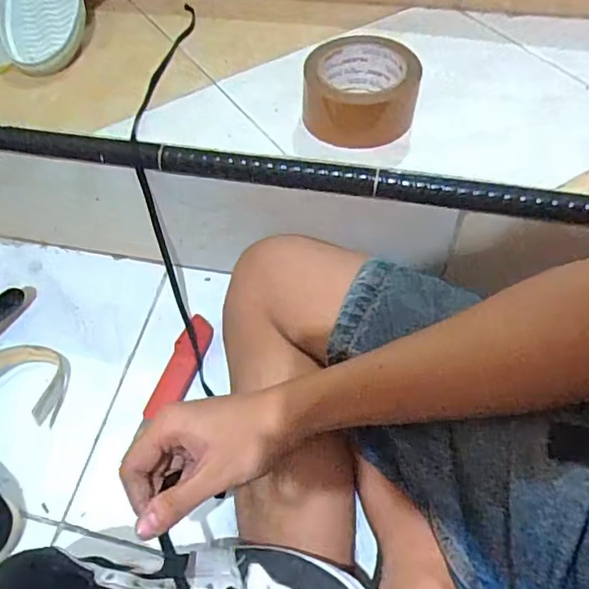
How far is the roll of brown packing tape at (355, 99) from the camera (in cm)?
50.5
